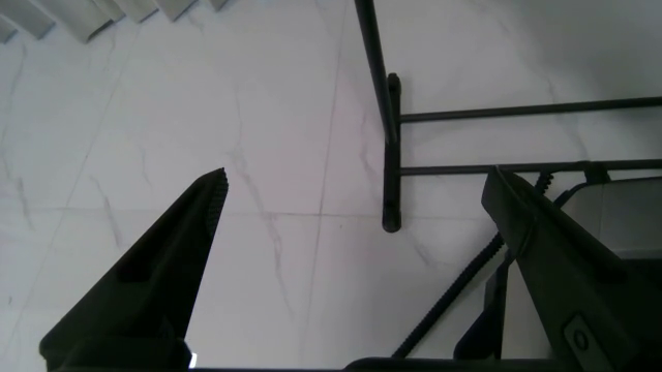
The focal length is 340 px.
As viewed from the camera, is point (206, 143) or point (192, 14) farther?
point (192, 14)

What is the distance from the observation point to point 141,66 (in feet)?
3.85

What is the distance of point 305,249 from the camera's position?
0.78 m

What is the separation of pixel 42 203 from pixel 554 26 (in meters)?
1.53

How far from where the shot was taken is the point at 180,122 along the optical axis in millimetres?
1024

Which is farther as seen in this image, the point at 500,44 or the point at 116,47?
the point at 116,47

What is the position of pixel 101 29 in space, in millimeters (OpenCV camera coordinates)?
(-888, -618, 1308)

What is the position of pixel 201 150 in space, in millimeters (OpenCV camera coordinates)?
(-364, -105, 964)

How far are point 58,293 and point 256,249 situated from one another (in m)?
0.57

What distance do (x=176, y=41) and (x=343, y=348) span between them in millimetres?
1124

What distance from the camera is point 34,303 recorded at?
90.2 cm

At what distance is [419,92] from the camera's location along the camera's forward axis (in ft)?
2.81

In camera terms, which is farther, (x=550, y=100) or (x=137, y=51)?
(x=137, y=51)

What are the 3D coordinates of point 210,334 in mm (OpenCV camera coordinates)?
(-268, 335, 760)

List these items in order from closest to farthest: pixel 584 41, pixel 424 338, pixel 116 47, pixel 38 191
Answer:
1. pixel 424 338
2. pixel 584 41
3. pixel 38 191
4. pixel 116 47

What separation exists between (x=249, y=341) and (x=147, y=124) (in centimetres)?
74.2

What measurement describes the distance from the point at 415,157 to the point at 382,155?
78 millimetres

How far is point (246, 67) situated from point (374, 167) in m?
0.54

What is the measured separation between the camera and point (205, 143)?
0.97 m

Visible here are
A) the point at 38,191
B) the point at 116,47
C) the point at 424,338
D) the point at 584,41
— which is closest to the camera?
the point at 424,338

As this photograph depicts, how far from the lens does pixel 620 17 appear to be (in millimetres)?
794

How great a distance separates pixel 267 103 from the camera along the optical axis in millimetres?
968

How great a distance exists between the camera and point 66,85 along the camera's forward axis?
4.056ft
